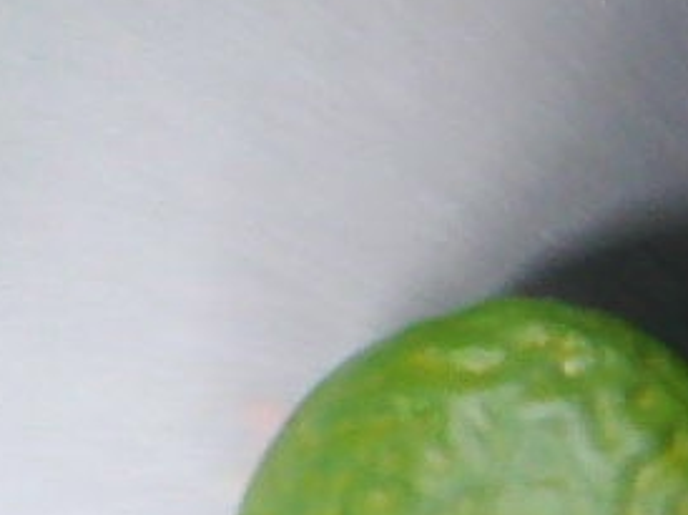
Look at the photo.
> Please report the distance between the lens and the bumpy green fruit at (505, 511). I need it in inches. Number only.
3.7
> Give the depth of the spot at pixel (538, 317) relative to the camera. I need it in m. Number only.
0.103
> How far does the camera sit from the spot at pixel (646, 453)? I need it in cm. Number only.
9.5
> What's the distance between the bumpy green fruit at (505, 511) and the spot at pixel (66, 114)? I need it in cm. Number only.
7.6
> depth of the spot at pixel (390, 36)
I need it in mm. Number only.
133
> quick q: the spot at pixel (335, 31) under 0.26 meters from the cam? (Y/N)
Y.
